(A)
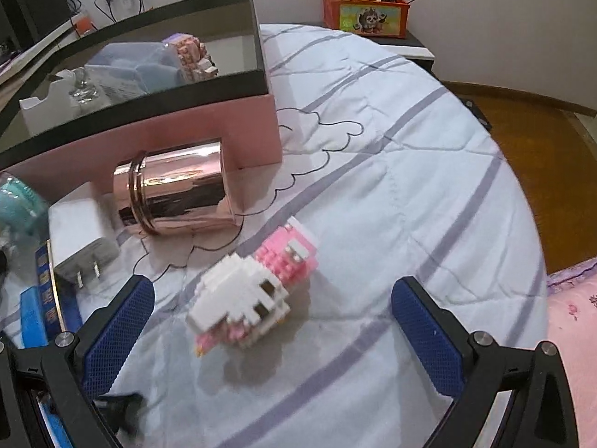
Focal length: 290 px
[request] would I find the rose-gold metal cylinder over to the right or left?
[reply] left
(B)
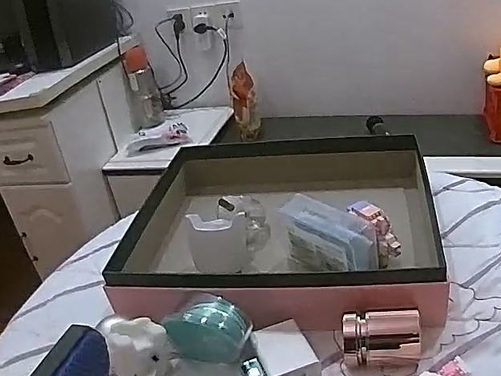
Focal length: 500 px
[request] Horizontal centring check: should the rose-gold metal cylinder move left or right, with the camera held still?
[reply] left
